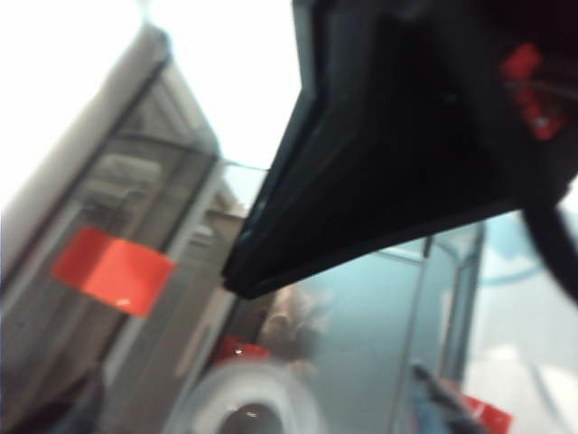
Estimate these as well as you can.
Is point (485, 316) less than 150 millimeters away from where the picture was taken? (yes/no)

no

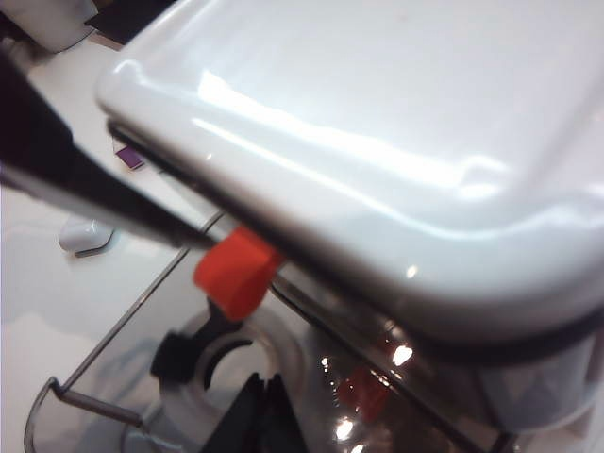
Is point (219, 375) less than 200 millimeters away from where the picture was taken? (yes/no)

no

